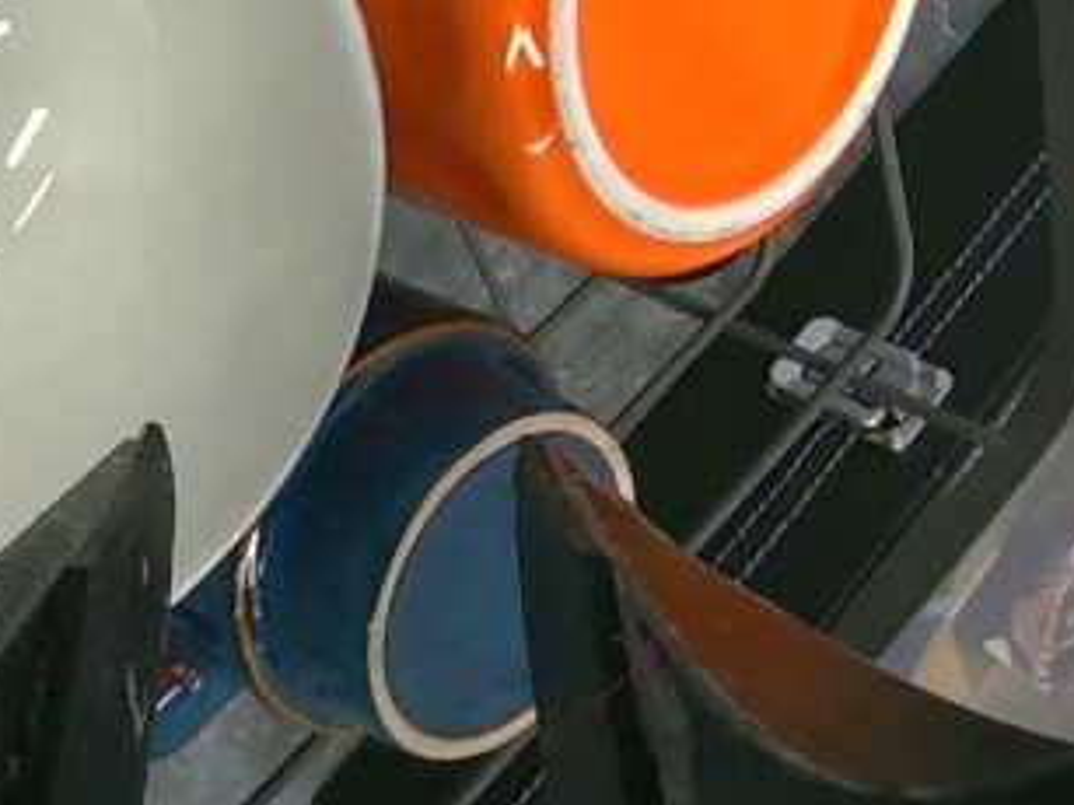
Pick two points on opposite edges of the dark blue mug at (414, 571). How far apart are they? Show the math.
Real span: about 5.8 cm
Edges: (347, 729), (517, 333)
Apparent span = sqrt((517 - 347)^2 + (729 - 333)^2) = 431 px
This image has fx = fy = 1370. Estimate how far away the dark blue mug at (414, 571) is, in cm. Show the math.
Distance from the camera = focal length * real span / apparent span = 1370 * 5.8 / 431 = 18.4 cm
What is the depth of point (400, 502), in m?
0.173
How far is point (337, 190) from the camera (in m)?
0.159
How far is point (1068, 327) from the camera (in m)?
0.258
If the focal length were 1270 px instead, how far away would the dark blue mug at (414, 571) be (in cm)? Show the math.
Distance from the camera = focal length * real span / apparent span = 1270 * 5.8 / 431 = 17.1 cm
